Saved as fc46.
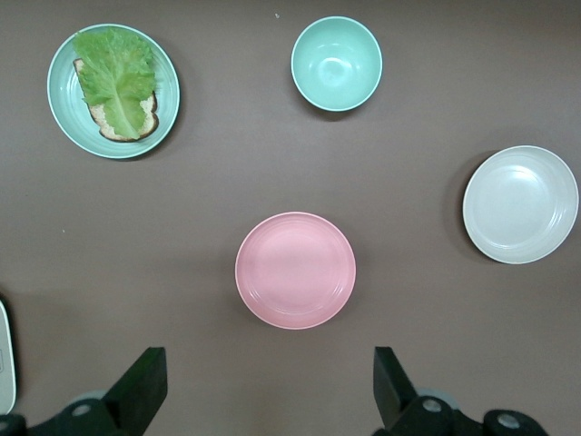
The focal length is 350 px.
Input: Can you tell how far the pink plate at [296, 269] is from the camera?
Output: The camera depth at the pink plate at [296, 269] is 598 millimetres.
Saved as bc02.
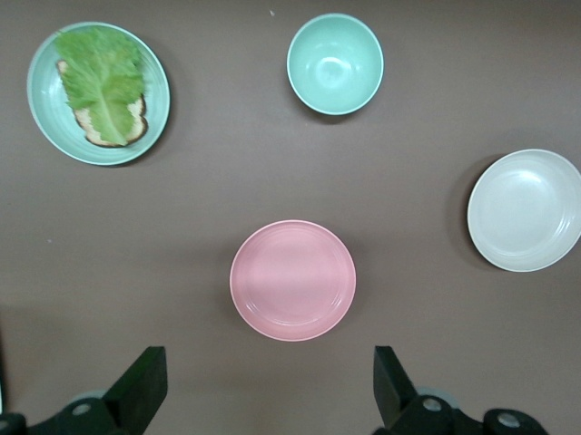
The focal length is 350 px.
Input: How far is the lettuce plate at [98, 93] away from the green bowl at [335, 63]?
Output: The Euclidean distance from the lettuce plate at [98, 93] to the green bowl at [335, 63] measures 343 millimetres.
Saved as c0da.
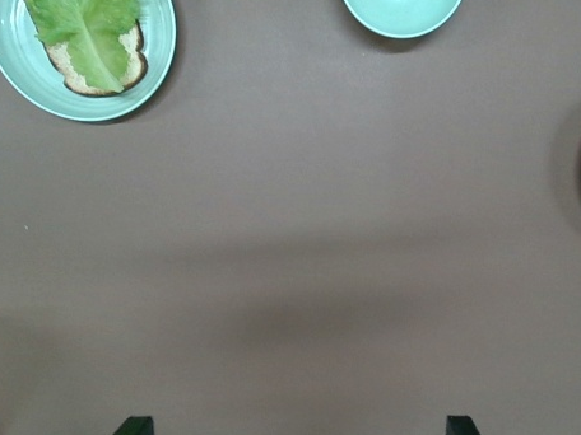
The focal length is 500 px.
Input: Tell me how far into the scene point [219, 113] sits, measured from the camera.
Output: As far as I can tell, point [219, 113] is 580 millimetres from the camera.
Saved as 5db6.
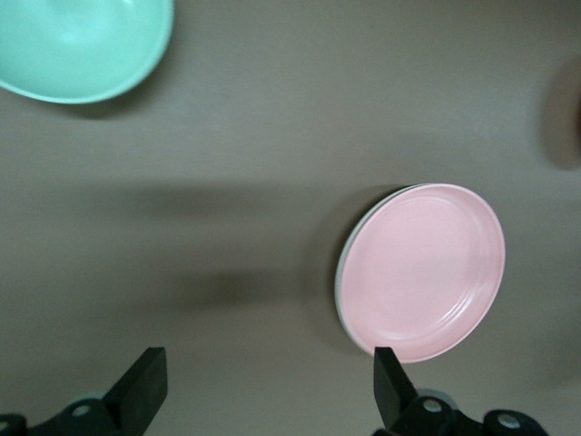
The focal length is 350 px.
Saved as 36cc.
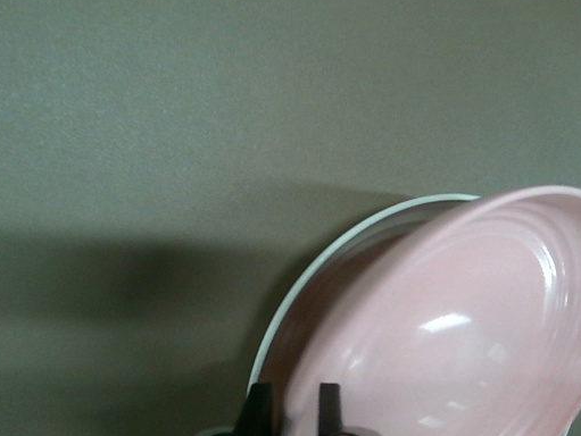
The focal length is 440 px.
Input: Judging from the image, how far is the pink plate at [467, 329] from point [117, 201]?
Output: The 3D distance between the pink plate at [467, 329] and point [117, 201] comes to 158 millimetres.
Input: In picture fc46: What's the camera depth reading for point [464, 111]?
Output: Seen from the camera, point [464, 111] lies at a depth of 578 millimetres.
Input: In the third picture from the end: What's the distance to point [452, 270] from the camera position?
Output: The camera is separated from point [452, 270] by 595 millimetres.
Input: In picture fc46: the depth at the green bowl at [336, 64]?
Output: The camera depth at the green bowl at [336, 64] is 550 millimetres.
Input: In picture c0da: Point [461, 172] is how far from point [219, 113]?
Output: The straight-line distance between point [219, 113] and point [461, 172] is 291 millimetres.
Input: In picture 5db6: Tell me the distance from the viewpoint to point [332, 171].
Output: The depth of point [332, 171] is 345 millimetres.
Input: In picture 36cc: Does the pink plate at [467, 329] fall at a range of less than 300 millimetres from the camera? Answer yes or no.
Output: Yes.
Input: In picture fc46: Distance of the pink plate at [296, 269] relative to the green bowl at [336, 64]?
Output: The pink plate at [296, 269] lies at a distance from the green bowl at [336, 64] of about 337 millimetres.
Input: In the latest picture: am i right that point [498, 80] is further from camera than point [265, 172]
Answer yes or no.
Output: Yes.
